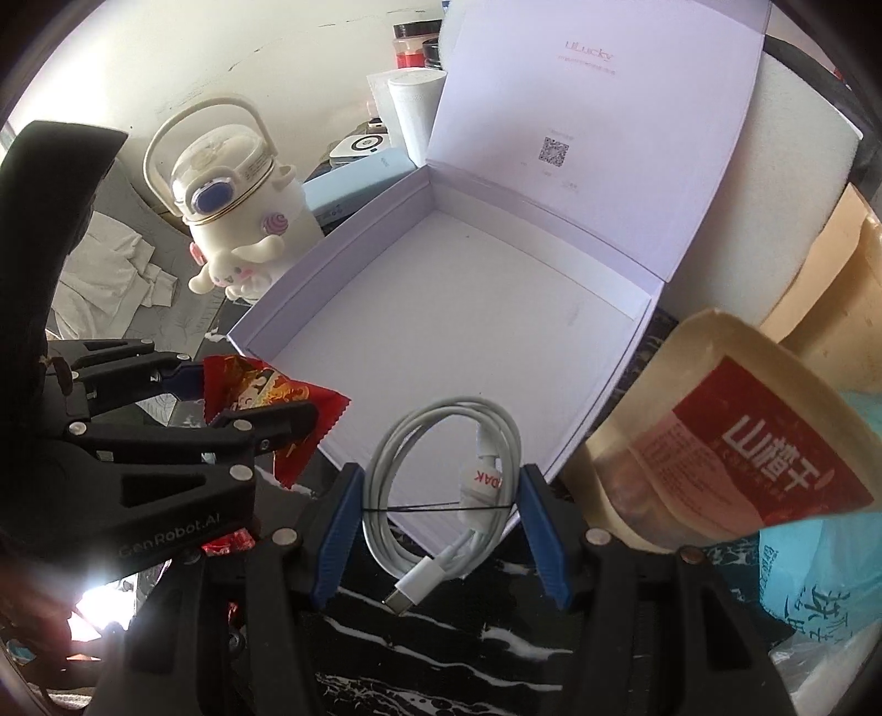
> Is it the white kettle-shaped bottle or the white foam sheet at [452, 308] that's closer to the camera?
the white kettle-shaped bottle
